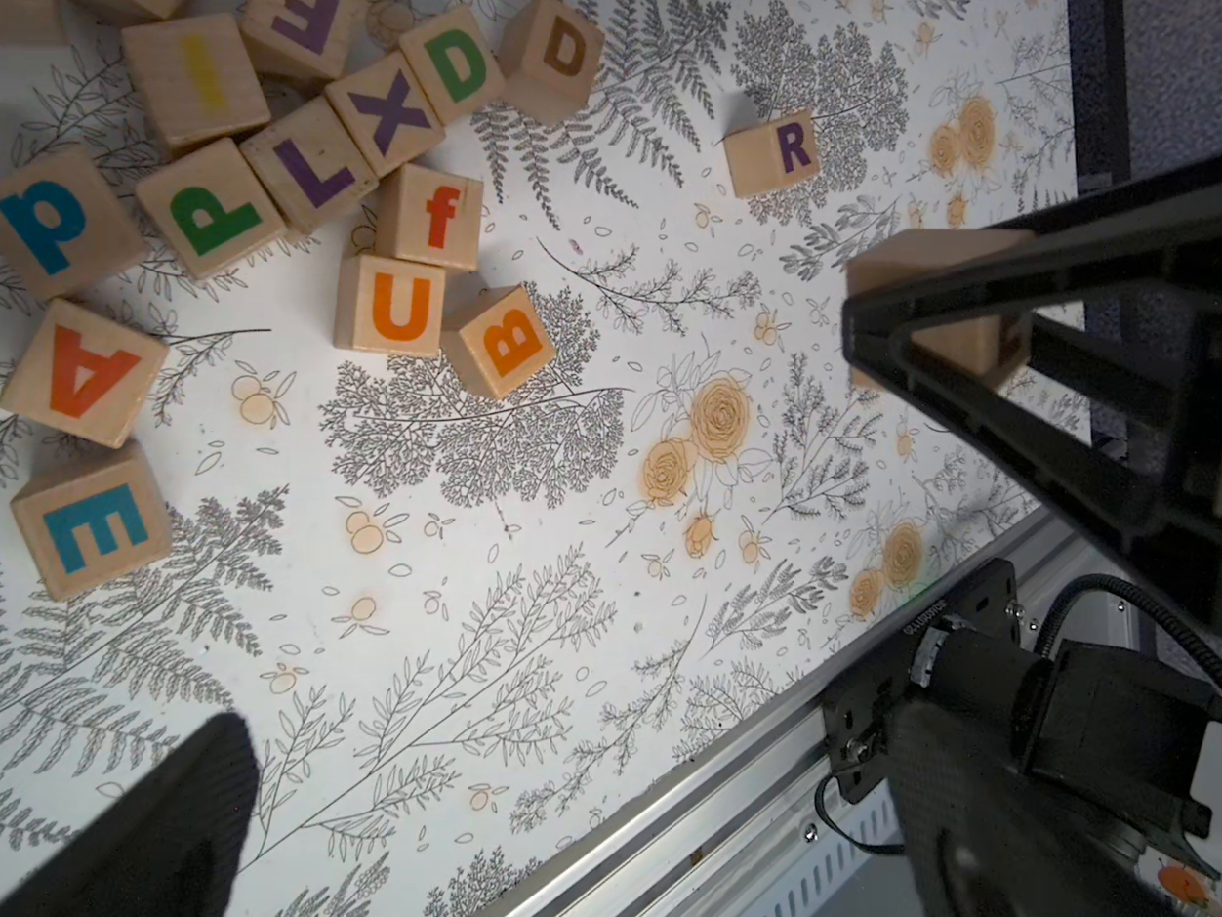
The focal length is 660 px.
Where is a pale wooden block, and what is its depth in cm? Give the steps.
Position in the image: (91, 512)
Opposite edges: (70, 464), (118, 576)
Apparent span = √((118 − 70)² + (576 − 464)²) = 122 px
True span ≈ 3.2 cm
Depth = focal length × true span ÷ apparent span = 660 × 3.2 ÷ 122 = 17.3 cm
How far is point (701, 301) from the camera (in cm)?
32.5
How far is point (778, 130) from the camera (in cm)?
30.5
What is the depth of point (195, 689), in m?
0.220
